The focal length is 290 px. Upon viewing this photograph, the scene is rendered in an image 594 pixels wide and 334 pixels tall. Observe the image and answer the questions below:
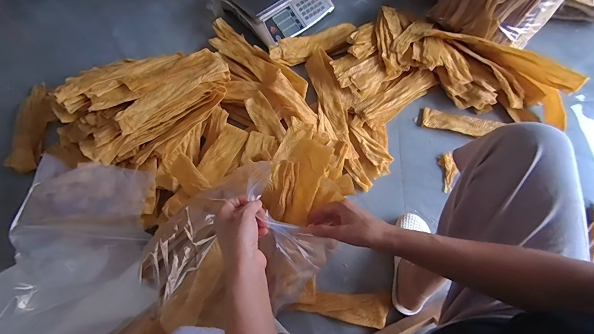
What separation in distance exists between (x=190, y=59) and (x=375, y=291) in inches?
35.22

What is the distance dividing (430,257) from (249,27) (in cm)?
99.6

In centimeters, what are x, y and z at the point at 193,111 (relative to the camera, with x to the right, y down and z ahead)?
(-29.5, -15.9, 83.0)

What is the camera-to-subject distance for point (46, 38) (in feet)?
4.14

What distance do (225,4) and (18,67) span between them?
0.83m

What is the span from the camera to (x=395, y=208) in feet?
2.60

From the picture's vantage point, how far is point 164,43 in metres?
1.15

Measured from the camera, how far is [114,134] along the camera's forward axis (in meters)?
0.73

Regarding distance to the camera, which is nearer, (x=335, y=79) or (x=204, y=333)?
(x=204, y=333)

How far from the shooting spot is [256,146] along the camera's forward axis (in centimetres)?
80.4

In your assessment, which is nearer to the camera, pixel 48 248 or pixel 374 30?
pixel 48 248

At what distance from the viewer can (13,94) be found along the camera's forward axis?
1097 millimetres

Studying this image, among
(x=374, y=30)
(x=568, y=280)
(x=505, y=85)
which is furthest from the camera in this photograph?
(x=374, y=30)

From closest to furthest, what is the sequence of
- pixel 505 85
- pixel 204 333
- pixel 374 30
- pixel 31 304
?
pixel 204 333, pixel 31 304, pixel 505 85, pixel 374 30

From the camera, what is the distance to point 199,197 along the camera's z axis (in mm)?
573

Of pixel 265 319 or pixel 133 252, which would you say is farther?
pixel 133 252

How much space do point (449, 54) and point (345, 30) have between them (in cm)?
34.6

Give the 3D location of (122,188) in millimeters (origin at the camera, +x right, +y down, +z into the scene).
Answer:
(-414, 51, 689)

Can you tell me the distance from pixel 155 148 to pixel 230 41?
52.6 cm

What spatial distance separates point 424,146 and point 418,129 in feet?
0.20

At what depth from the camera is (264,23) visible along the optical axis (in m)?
1.04

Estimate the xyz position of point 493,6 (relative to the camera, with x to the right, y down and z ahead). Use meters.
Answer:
(0.625, -0.511, 0.921)

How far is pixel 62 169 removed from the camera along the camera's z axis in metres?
0.70
